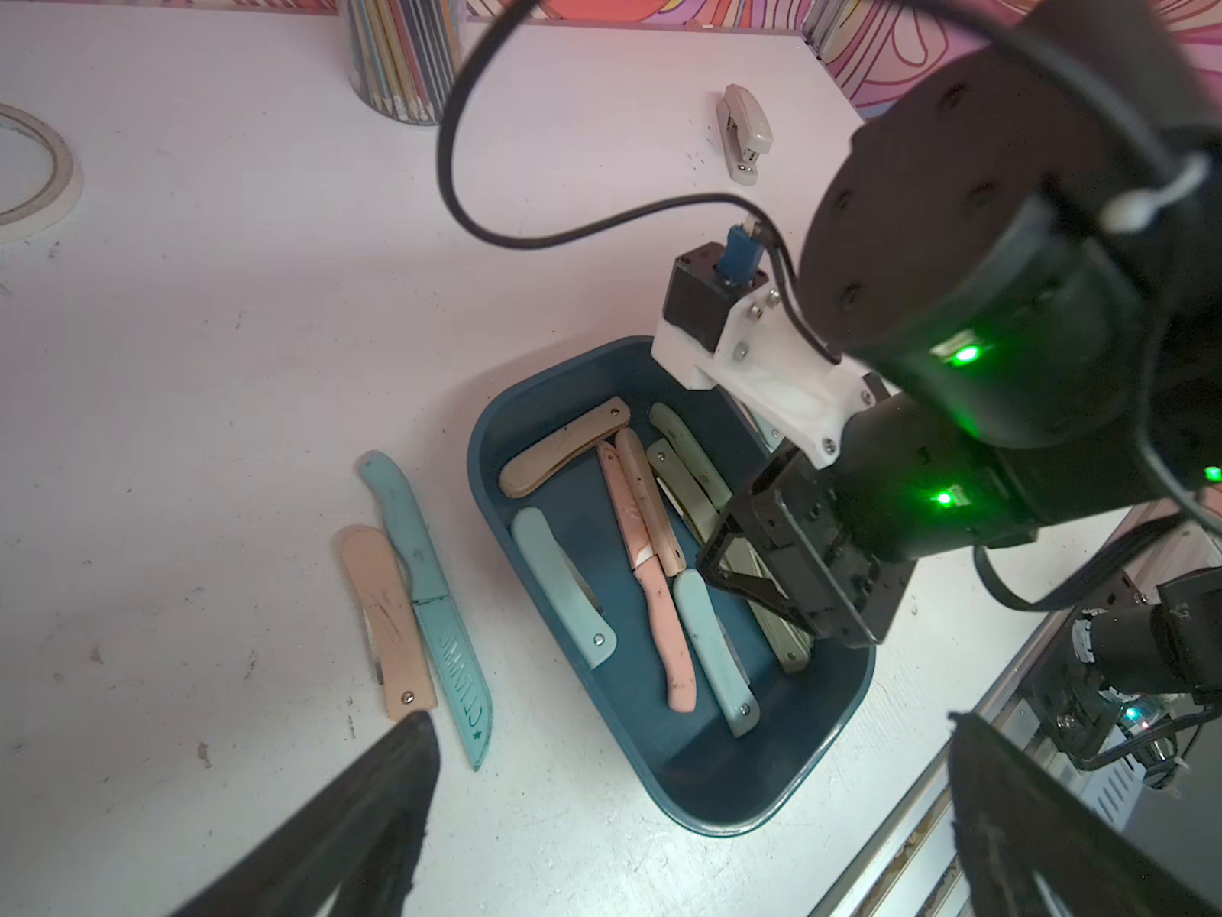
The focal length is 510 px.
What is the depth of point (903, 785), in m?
0.335
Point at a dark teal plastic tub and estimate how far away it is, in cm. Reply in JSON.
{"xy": [721, 781], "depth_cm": 27.4}
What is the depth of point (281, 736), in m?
0.237
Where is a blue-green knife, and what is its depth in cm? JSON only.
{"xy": [451, 654], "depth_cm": 26.6}
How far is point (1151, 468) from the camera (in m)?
0.123
